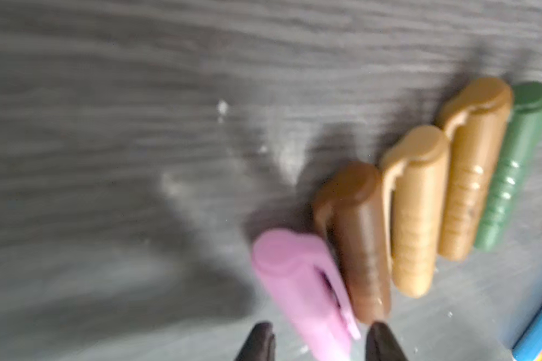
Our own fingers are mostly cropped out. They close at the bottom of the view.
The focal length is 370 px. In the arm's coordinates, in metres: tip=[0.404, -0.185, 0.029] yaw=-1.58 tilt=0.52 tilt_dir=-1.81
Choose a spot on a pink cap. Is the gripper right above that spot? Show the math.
Pink cap: pixel (295, 267)
Spot straight below the gripper: (309, 339)
Offset right in the image ≈ -0.003 m
Offset up in the image ≈ 0.028 m
Image right, in the arm's axes = (cos(yaw), sin(yaw)) = (cos(-1.58), sin(-1.58)) = (-0.009, -1.000)
Image up, in the arm's axes = (-sin(yaw), cos(yaw)) = (1.000, -0.009)
Move = offset right × image right + offset up × image up = -0.003 × (-0.009, -1.000) + 0.028 × (1.000, -0.009) = (0.028, 0.003) m
Goal = tip + move = (0.404, -0.185) + (0.028, 0.003) = (0.432, -0.182) m
Distance to move = √(0.028² + 0.003²) = 0.028 m
Lined up (within 0.02 m)? 0.028 ≥ 0.02, so no
